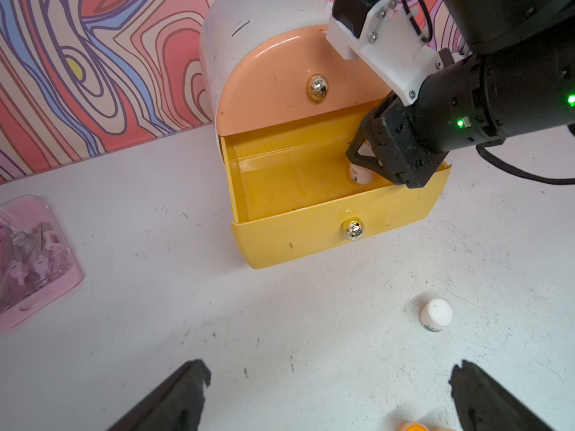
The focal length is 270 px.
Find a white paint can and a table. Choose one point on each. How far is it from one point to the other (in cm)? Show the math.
White paint can: pixel (437, 314), depth ~ 32.8 cm
Table: pixel (152, 248), depth ~ 40.8 cm
Gap across the image ~ 41.0 cm
Depth gap = 40.8 - 32.8 = 8.0 cm
Distance = sqrt(gap across the image**2 + depth gap**2) = sqrt(41.0**2 + 8.0**2) = 41.8 cm
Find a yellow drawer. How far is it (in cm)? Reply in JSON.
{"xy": [303, 240], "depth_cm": 27.2}
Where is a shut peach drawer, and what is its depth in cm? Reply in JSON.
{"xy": [274, 84], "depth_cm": 26.2}
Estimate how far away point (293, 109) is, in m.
0.288
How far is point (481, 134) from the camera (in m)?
0.186
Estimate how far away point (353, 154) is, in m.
0.281
